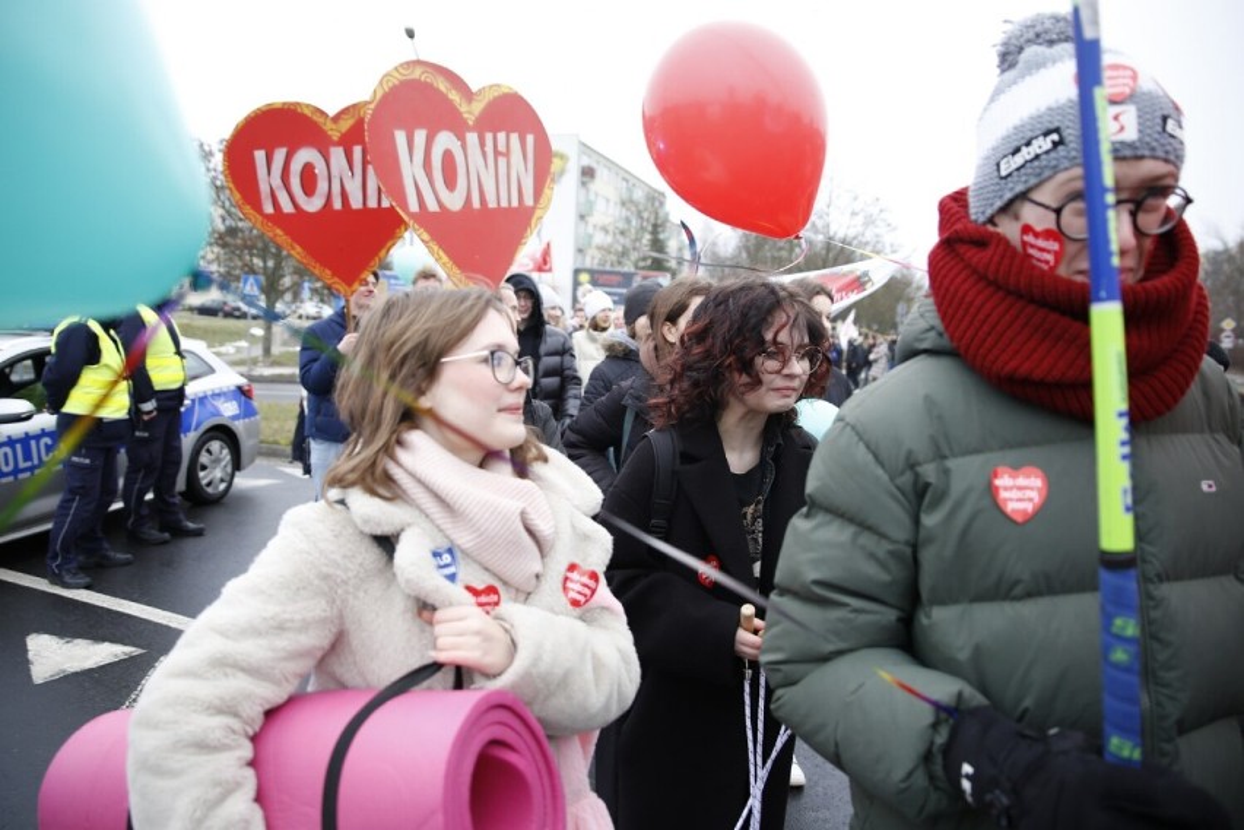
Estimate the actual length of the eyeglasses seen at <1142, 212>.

145mm

